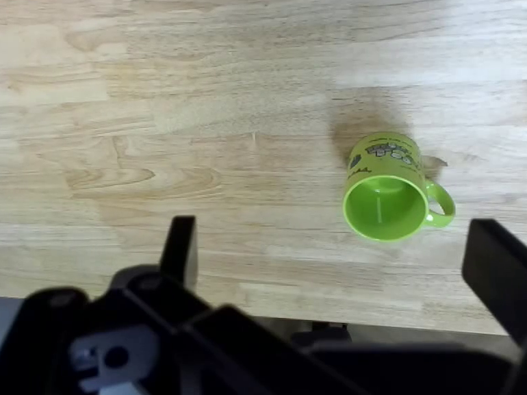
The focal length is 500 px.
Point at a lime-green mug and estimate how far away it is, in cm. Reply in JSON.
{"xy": [391, 191], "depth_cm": 59.8}
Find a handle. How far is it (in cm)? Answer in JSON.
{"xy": [439, 220], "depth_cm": 53.2}
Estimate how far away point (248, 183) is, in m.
0.659
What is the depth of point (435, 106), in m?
0.545
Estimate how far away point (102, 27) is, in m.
0.588
